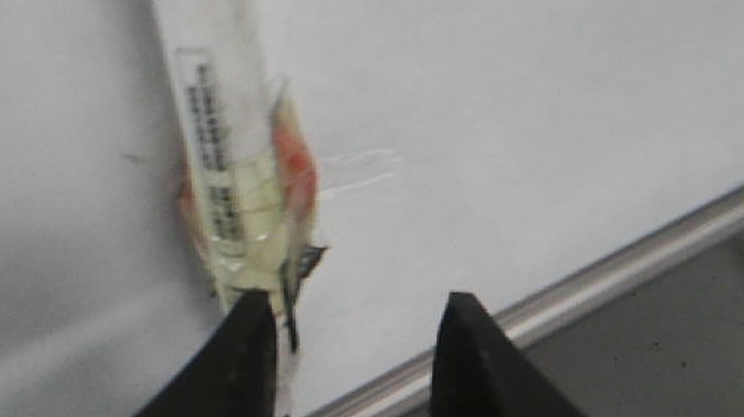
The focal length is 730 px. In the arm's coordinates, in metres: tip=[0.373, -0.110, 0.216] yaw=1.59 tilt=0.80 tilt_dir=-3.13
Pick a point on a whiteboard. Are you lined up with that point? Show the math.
Whiteboard: at (547, 25)
Where the gripper would land, going straight down: (340, 407)
Gap right in the image ~ 0.045 m
Gap up in the image ~ 0.080 m
Image right, in the arm's axes = (cos(yaw), sin(yaw)) = (cos(1.59), sin(1.59)) = (-0.019, 1.000)
Image up, in the arm's axes = (-sin(yaw), cos(yaw)) = (-1.000, -0.019)
Move = gap right * image right + gap up * image up = 0.045 * (-0.019, 1.000) + 0.080 * (-1.000, -0.019) = (-0.081, 0.043) m
New position = tip + move = (0.373, -0.110) + (-0.081, 0.043) = (0.292, -0.067) m
Distance to move = sqrt((-0.081)**2 + 0.043**2) = 0.092 m
Lined up (within 0.02 m)? 0.092 >= 0.02, so no
